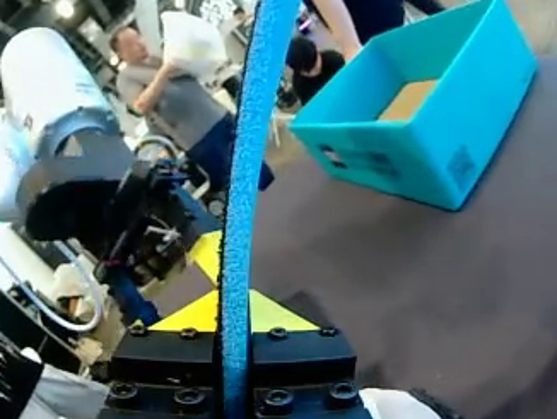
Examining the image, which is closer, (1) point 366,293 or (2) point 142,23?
(1) point 366,293

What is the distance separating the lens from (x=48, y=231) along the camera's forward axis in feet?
0.740

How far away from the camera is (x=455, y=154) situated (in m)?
0.394

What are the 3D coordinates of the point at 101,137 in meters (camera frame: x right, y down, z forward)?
(-0.153, -0.060, 0.282)

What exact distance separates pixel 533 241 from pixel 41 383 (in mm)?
1686

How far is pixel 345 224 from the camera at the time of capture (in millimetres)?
582

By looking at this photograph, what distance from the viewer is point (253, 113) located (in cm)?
6.5

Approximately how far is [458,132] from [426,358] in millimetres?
256

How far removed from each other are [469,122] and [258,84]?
0.418 meters

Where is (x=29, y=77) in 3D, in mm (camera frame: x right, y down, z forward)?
(-245, -124, 276)

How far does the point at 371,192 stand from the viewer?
0.591m

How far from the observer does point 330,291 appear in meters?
0.489

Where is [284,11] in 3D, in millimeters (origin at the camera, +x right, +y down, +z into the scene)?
(2, -35, 57)

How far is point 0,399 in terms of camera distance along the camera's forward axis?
939 millimetres

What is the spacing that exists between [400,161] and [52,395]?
162.3 cm

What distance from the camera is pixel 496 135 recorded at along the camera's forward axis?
41.9cm

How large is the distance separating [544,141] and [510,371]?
288 millimetres

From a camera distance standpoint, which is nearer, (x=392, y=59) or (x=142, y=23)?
(x=392, y=59)

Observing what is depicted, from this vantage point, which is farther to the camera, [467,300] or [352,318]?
[352,318]

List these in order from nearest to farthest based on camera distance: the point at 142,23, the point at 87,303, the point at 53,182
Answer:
the point at 53,182
the point at 87,303
the point at 142,23

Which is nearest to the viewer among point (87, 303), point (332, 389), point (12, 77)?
point (332, 389)

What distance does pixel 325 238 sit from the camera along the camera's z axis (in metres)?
0.595

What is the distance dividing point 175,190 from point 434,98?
0.971 ft
